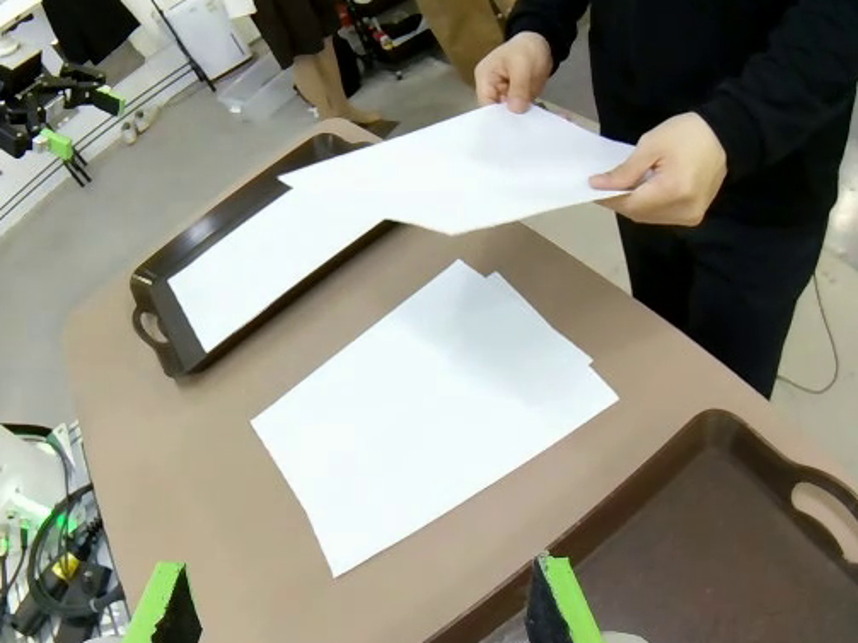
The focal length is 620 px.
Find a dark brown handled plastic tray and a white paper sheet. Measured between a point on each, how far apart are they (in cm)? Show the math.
Dark brown handled plastic tray: pixel (698, 560), depth ≈ 40.4 cm
White paper sheet: pixel (447, 394), depth ≈ 58.7 cm
Gap in the image plane ≈ 21.1 cm
Depth gap = 58.7 − 40.4 = 18.3 cm
Total distance = √(gap in the image plane² + depth gap²) = √(21.1² + 18.3²) = 27.9 cm
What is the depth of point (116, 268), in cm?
295.6
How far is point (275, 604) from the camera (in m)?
0.536
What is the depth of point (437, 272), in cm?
68.4
